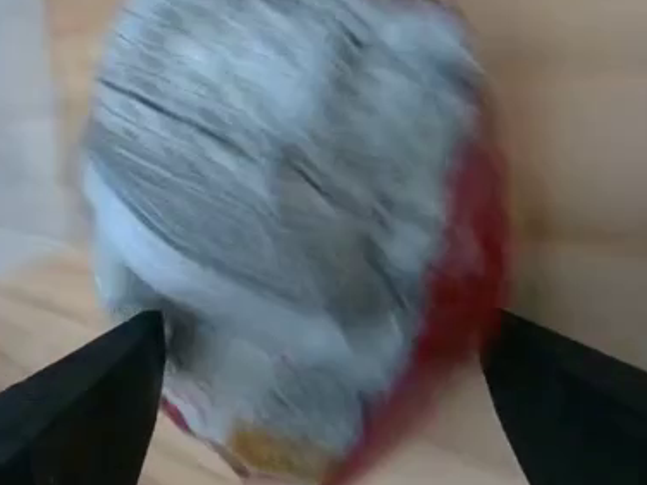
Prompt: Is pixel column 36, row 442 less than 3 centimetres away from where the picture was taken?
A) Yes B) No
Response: B

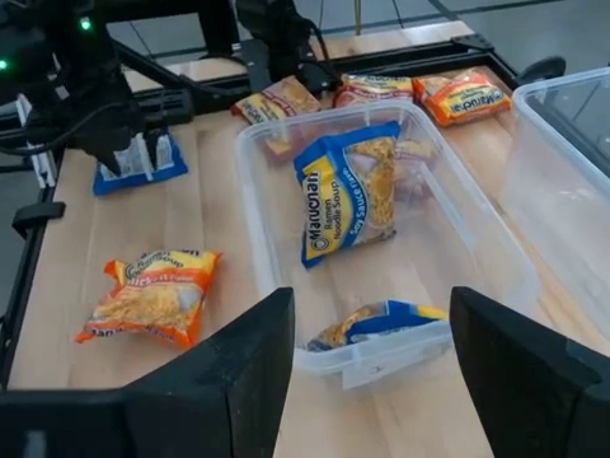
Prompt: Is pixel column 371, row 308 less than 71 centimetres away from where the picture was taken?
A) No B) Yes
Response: B

